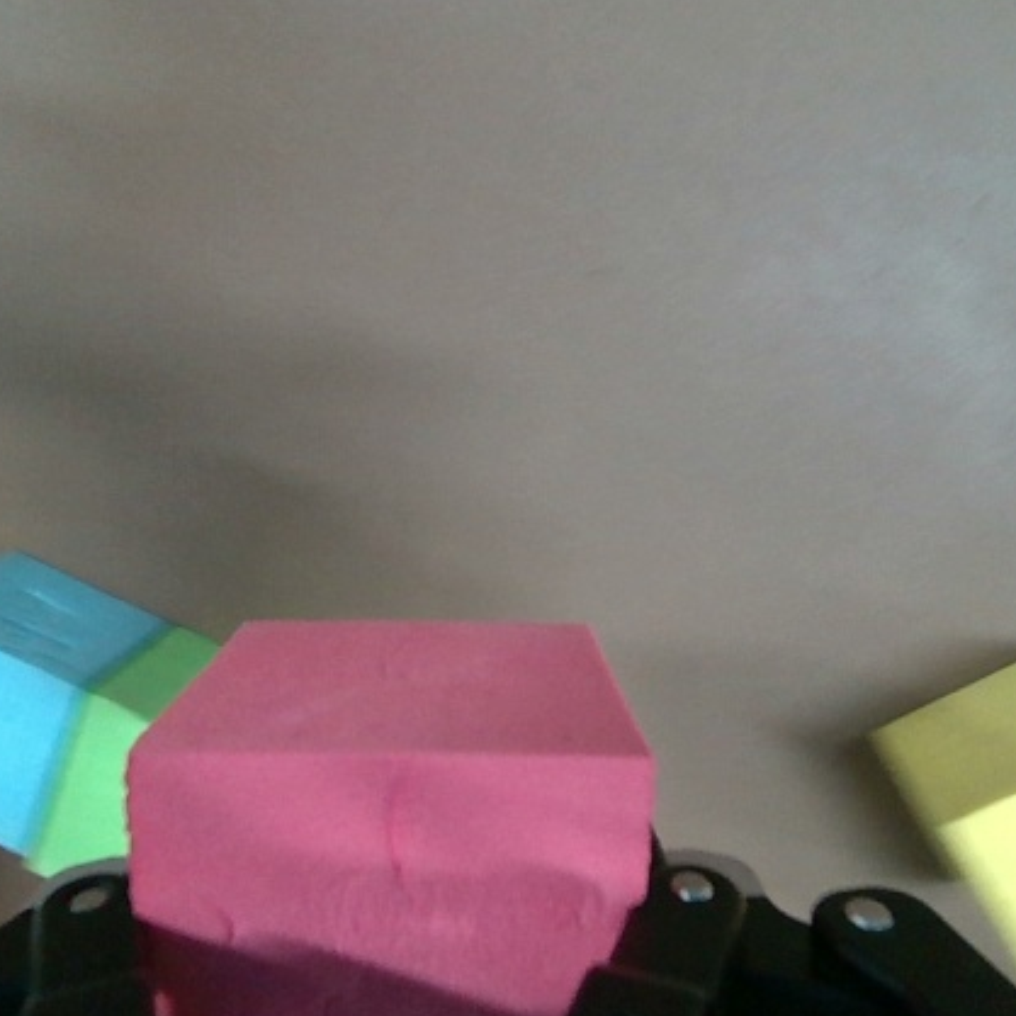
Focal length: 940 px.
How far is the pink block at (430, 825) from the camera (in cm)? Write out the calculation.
Physical span ≈ 5.9 cm
Edges: (132, 825), (650, 825)
Span in pixels = 650 - 132 = 518 px
Depth = focal length · physical span / span in pixels = 940 · 5.9 / 518 = 10.7 cm
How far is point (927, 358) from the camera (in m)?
0.28
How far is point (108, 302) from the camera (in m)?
0.31
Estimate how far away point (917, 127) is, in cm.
27.3
